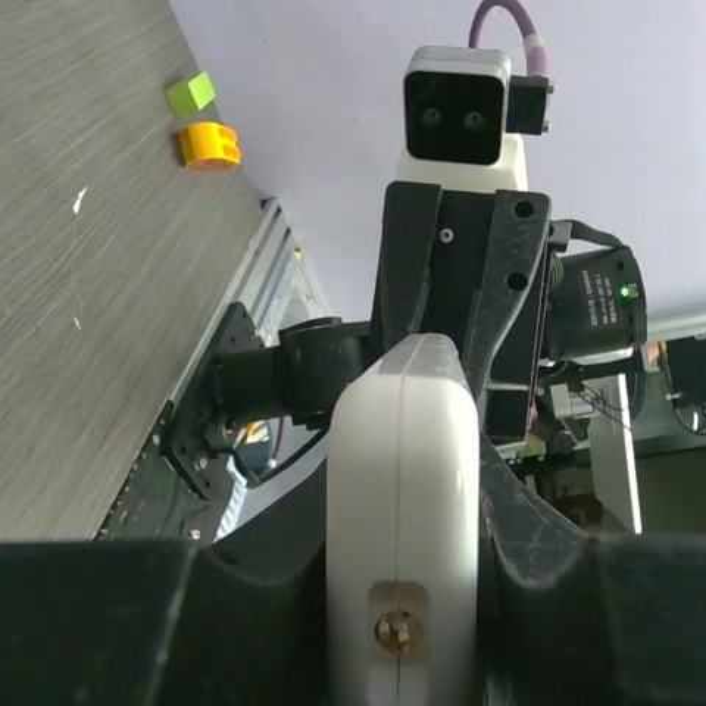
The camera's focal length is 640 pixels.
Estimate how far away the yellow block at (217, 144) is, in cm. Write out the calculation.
Physical size ≈ 5.0 cm
Opposite edges: (183, 151), (236, 141)
Apparent size = √((236 − 183)² + (151 − 141)²) = 54 px
Depth = focal length × physical size ÷ apparent size = 640 × 5.0 ÷ 54 = 59.3 cm
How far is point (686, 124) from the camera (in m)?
0.709
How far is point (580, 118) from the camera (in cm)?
70.7
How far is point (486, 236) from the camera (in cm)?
26.2
